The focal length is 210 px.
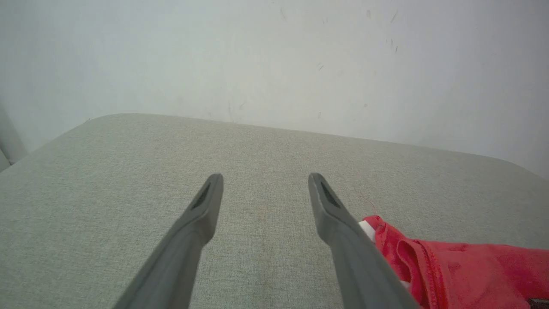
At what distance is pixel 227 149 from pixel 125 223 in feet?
0.598

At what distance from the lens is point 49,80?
0.589m

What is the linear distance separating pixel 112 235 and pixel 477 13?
2.778 ft

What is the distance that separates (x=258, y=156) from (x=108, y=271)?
23.1 cm

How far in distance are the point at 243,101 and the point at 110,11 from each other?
39.2cm

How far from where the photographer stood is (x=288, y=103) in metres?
0.622

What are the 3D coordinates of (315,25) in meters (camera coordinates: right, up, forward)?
(0.103, 0.342, 0.513)

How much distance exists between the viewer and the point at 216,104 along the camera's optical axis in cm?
62.9

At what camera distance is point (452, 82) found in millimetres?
576

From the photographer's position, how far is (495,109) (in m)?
0.612

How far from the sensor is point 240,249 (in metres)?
0.203

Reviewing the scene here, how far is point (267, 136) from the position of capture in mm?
421

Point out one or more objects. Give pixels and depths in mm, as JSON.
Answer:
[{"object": "pale wall", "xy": [275, 64], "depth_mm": 563}]

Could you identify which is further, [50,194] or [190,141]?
[190,141]

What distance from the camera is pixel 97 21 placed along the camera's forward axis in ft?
1.668

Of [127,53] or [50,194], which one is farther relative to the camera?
[127,53]

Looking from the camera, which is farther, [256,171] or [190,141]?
[190,141]

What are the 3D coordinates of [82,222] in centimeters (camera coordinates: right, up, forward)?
(-19.9, -6.1, 21.0)
